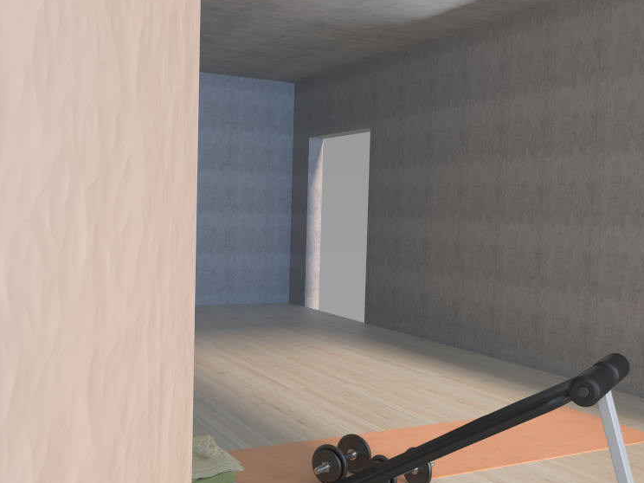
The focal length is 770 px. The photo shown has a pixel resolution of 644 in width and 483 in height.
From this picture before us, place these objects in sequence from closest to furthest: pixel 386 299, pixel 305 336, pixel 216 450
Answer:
pixel 216 450 → pixel 305 336 → pixel 386 299

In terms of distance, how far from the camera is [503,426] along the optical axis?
2118 mm

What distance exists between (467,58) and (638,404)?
3281 mm

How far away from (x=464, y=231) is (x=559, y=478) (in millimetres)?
3463

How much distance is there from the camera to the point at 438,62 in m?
7.01

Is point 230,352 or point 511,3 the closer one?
point 511,3

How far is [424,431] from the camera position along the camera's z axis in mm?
4063

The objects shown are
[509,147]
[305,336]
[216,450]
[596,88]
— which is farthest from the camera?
[305,336]

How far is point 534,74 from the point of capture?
5897 mm

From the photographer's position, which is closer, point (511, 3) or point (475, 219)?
point (511, 3)

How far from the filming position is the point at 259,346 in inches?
257

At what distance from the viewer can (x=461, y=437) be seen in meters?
2.18

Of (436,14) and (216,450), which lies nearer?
(216,450)

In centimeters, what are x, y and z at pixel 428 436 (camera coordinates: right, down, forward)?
(56, 102, 397)

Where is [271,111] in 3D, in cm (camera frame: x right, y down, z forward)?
(-63, -161, 958)

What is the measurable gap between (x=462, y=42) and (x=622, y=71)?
1839 mm

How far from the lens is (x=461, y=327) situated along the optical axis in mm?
6656

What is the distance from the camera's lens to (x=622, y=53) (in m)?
5.15

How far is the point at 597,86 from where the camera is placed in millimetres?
5335

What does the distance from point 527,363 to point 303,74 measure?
463cm

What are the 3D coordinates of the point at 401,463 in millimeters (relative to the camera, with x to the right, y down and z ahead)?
(238, 668, 2289)

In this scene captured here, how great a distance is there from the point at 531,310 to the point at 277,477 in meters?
3.20

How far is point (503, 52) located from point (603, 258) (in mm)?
1963
